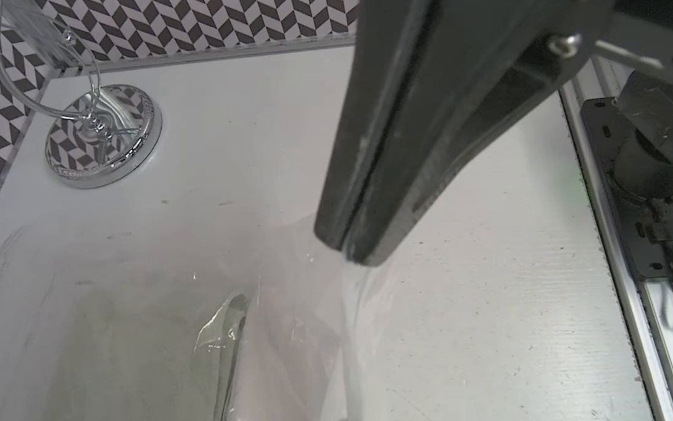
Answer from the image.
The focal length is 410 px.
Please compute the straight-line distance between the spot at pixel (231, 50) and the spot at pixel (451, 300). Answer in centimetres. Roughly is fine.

Roughly 42 centimetres.

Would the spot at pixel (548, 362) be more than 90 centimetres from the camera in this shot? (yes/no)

No.

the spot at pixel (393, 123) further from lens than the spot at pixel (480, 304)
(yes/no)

No.

